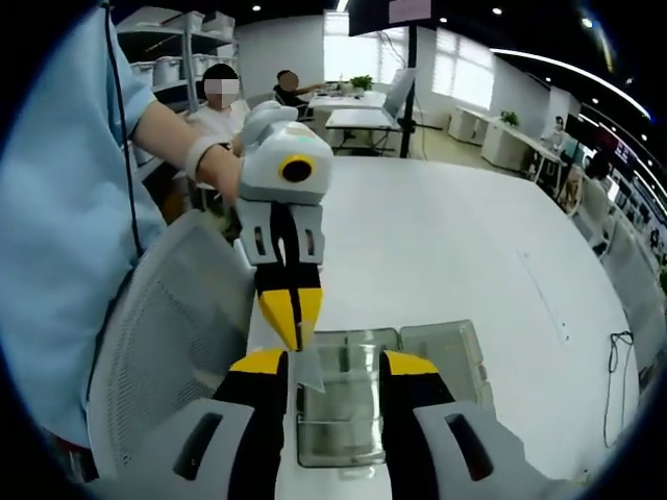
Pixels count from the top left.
### Camera-to-spot at pixel <467, 305> range (centimetres)?
30.7 centimetres.

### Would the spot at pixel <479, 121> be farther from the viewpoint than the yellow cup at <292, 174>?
I can't tell, because I don't see any yellow cup.

### how about the spot at pixel <254, 80>, is it farther than 200 centimetres from the camera
Yes.

### Does this frame include the box?
Yes.

